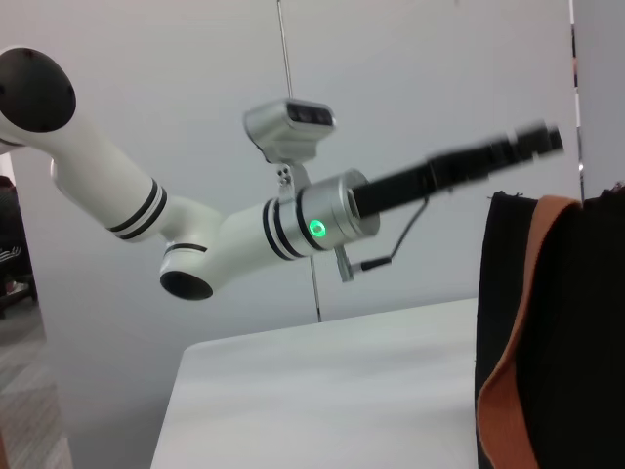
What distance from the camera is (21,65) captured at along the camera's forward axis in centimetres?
44.2

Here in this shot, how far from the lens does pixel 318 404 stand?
2.133ft

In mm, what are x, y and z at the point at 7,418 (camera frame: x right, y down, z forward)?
(-1063, 623, 2033)

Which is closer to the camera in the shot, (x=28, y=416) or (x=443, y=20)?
(x=443, y=20)

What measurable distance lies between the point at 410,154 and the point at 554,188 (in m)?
0.23

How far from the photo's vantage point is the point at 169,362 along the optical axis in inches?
34.86

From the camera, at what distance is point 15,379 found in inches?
93.78

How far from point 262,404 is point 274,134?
328 millimetres

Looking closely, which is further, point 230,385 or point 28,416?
point 28,416

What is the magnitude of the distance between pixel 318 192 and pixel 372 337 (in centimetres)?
37.9

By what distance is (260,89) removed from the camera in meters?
0.83

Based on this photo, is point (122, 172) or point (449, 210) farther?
point (449, 210)

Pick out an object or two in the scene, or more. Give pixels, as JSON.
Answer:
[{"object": "strap", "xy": [514, 341]}]

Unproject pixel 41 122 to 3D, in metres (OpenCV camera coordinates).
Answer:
(-0.210, -0.086, 0.452)

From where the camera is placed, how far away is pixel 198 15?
0.81 metres

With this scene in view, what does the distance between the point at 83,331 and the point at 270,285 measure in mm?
278

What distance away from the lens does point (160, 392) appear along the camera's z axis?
89.2cm

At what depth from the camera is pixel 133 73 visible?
0.81 meters
